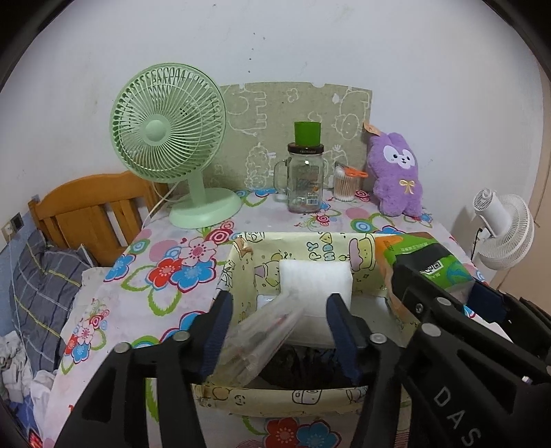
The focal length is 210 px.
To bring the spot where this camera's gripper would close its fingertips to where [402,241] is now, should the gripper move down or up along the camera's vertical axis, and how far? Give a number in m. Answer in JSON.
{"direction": "up", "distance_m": 0.035}

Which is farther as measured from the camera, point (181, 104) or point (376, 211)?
point (376, 211)

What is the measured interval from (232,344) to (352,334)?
0.075 metres

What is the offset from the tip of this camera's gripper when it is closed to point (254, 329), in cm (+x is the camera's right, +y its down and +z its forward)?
(-1.5, 2.2, -0.4)

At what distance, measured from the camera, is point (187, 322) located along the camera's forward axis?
0.764ft

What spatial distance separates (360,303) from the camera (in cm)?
23.6

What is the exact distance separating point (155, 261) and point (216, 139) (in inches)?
9.21

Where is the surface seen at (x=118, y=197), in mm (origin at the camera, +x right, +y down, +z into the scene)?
(-503, -136, 522)

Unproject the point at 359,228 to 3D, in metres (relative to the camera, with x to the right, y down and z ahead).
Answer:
(0.159, -0.024, 0.391)

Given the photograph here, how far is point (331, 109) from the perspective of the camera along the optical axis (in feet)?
1.429

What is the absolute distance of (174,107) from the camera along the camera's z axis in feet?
0.794

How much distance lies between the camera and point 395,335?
200 millimetres

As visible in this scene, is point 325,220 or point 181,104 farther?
point 325,220

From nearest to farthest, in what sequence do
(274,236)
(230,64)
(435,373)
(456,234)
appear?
(435,373) < (274,236) < (230,64) < (456,234)

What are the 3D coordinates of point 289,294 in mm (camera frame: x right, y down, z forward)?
(10, 46, 181)

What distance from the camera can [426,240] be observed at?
0.131 metres

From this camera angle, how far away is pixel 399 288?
104 mm

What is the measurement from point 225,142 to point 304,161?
236 millimetres

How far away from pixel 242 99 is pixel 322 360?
1.744ft

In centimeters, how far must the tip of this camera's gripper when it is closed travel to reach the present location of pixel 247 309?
8.9

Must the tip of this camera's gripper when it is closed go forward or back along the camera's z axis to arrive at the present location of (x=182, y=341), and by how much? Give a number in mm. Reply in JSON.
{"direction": "back", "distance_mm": 64}

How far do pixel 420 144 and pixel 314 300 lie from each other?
576mm

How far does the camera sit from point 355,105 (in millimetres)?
425

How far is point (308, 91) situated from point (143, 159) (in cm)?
39.3

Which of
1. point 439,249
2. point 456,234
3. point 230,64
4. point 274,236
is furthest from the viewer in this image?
point 456,234

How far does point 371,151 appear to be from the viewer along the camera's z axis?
444 millimetres
